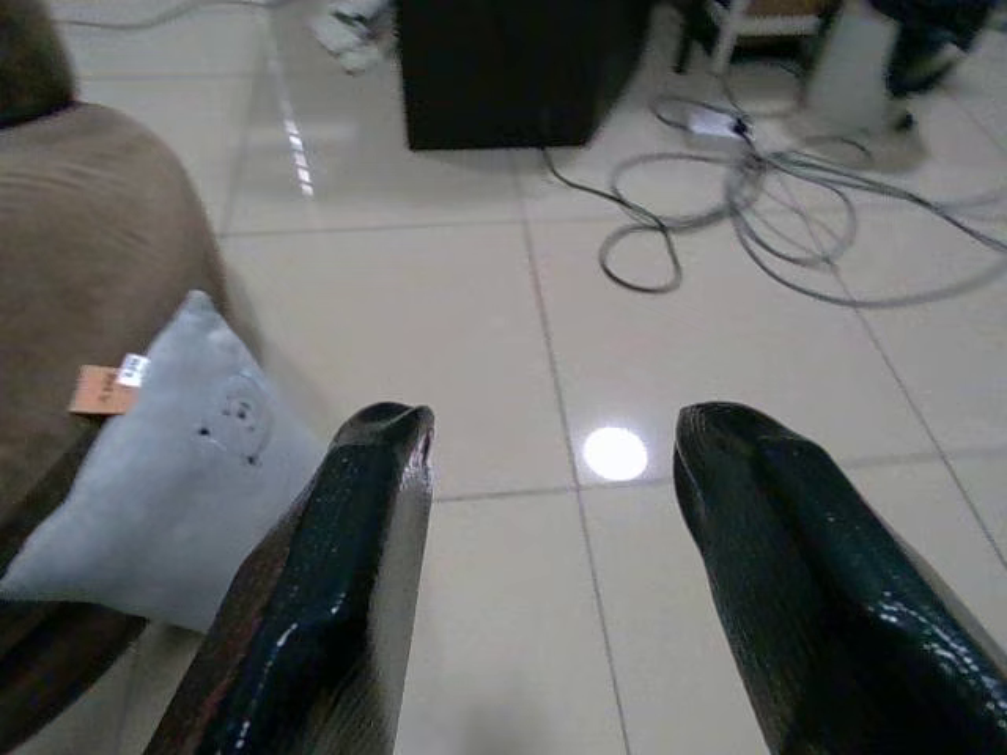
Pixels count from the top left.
In reality, the small orange tag @ [104, 387] is 0.049m wide.
The z-distance from the camera to the grey pillow @ [181, 480] is 0.527m.
